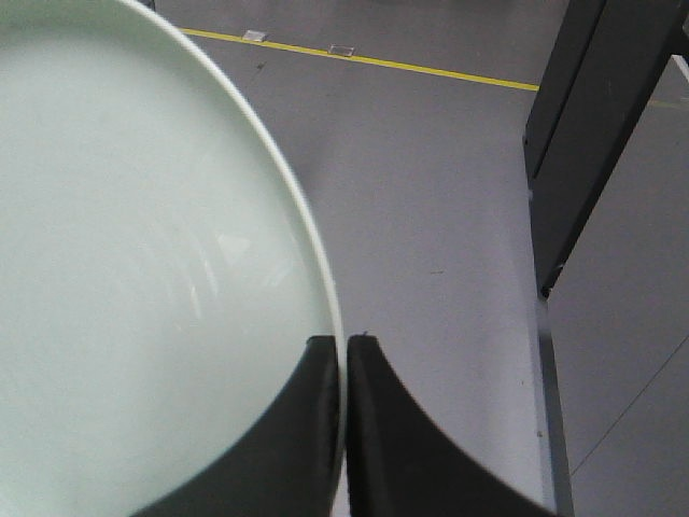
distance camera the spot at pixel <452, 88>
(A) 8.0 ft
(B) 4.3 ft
A
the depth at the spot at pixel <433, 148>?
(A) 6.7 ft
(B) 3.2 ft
A
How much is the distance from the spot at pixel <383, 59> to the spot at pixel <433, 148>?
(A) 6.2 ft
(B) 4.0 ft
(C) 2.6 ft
C
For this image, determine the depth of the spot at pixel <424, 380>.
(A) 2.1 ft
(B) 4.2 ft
B
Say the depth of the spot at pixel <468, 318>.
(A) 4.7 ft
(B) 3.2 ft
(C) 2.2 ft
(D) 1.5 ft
A
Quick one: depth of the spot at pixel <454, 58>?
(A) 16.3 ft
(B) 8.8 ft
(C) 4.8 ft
B
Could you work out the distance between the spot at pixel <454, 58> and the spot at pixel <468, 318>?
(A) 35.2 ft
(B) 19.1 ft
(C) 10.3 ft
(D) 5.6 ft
D
